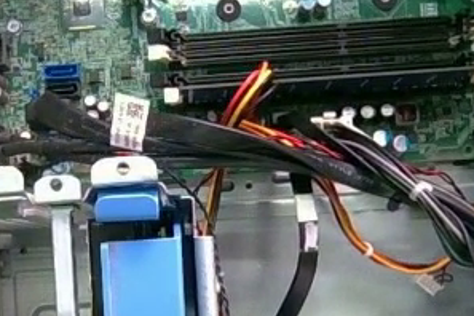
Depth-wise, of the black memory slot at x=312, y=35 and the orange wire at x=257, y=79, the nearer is the orange wire.
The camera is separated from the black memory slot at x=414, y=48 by 29.4 cm.
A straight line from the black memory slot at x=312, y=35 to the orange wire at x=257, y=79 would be 7.9 cm long.
